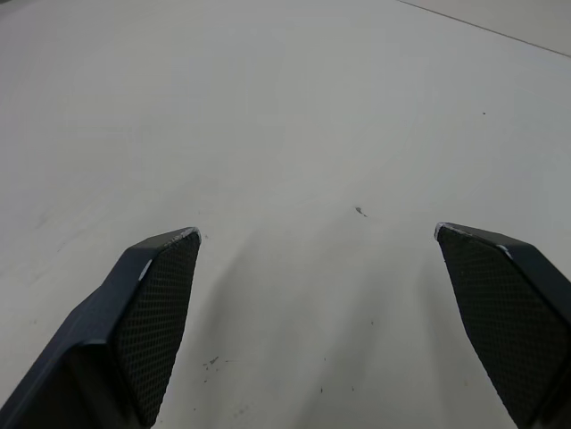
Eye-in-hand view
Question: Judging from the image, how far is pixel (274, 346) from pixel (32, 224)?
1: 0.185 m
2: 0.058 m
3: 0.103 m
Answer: 3: 0.103 m

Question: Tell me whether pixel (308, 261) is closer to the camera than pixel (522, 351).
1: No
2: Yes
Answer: 1: No

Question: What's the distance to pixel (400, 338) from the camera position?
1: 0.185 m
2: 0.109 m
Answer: 2: 0.109 m

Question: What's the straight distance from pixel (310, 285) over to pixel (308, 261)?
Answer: 0.009 m

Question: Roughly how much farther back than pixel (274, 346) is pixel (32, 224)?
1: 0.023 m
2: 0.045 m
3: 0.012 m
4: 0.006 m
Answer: 1: 0.023 m

